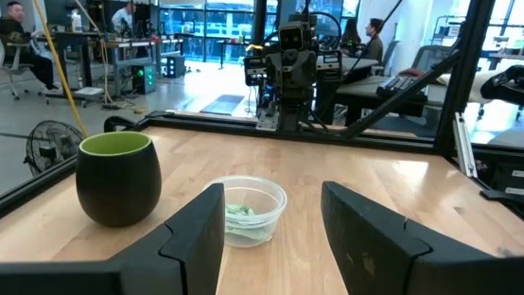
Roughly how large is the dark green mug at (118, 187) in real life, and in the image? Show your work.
Real size ≈ 12.4 cm
Edges: (113, 133), (123, 225)
Size in pixels = √((123 − 113)² + (225 − 133)²) = 93 px
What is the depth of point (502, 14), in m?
4.07
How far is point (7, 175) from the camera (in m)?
2.31
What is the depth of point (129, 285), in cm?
3.7
